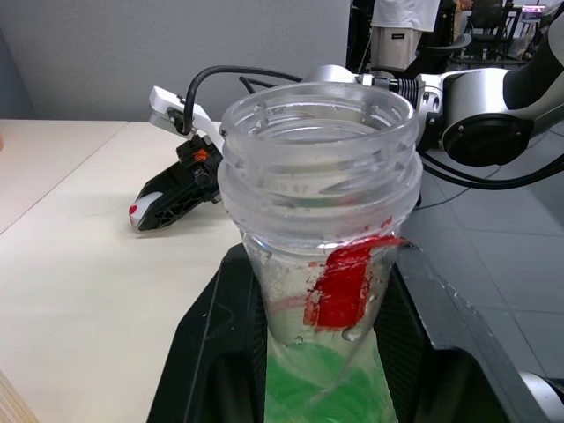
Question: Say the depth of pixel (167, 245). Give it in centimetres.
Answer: 33.1 cm

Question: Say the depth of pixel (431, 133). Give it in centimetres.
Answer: 30.3 cm

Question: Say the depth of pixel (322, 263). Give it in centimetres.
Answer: 6.4 cm

